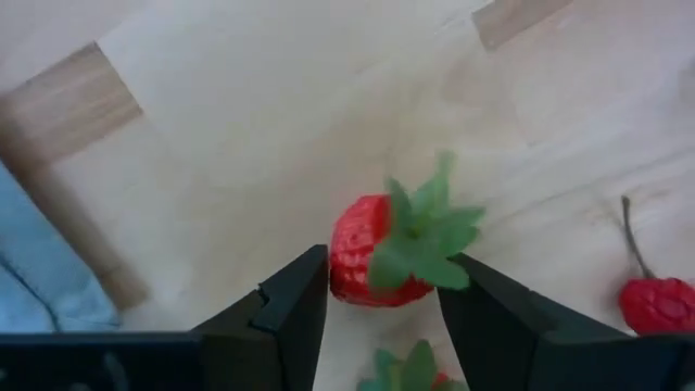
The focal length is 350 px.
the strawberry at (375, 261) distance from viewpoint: 8.7 centimetres
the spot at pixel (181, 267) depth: 11.1 centimetres
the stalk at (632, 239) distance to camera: 11.8 centimetres
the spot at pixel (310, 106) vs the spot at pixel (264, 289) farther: the spot at pixel (310, 106)
